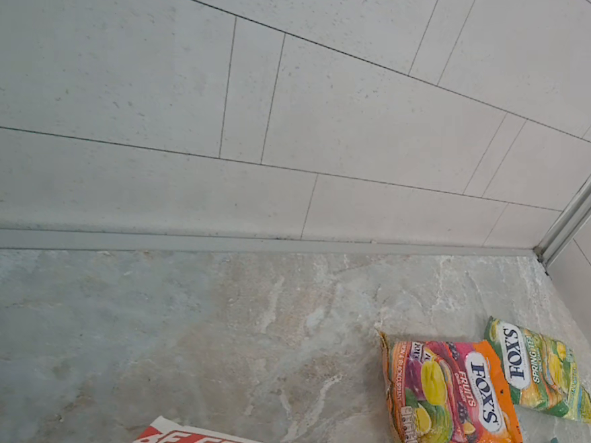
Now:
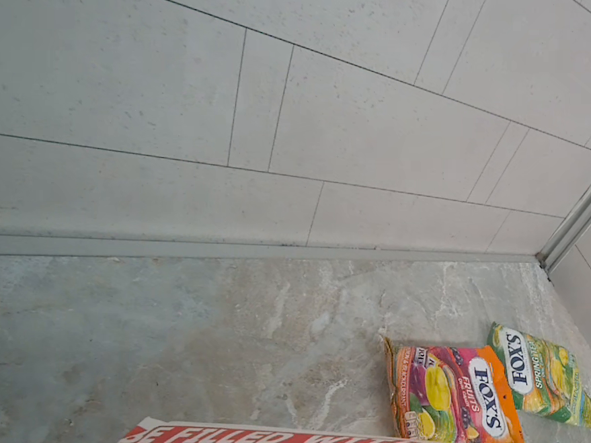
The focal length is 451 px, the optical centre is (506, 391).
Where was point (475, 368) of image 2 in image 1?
[472, 363]
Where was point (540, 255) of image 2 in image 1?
[537, 249]
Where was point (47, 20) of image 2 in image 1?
[30, 7]
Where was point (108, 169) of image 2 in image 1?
[97, 161]
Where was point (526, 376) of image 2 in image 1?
[523, 371]
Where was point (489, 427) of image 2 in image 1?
[486, 422]
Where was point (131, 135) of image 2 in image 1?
[120, 126]
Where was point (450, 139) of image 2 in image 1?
[445, 131]
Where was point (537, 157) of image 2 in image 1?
[534, 149]
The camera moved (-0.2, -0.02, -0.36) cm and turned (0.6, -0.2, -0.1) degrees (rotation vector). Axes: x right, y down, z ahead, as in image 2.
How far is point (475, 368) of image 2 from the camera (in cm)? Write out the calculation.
Match in image 1: (472, 363)
Lens distortion: small
With the camera's turn undone = (472, 363) rotated by (-0.6, 0.2, 0.1) degrees = (474, 368)
Shift in x = 474 − 475 = -1 px, too small to triangulate
Depth by eye ≈ 56.8 cm
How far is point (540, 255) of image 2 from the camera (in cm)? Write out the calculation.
Match in image 1: (537, 249)
Lens distortion: small, but non-square pixels can throw off triangulation
Depth by eye ≈ 89.5 cm
